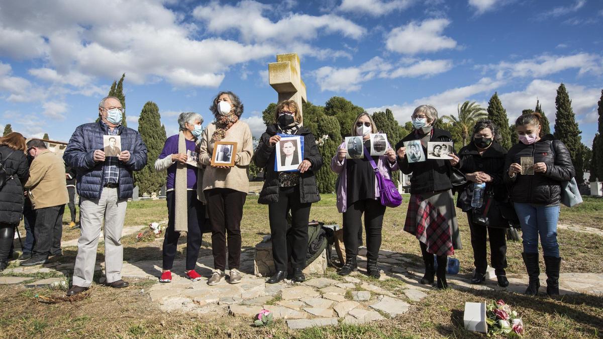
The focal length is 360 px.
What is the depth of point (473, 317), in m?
2.797
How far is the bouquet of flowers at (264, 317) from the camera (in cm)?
292.0
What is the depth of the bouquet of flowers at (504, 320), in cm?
275.2
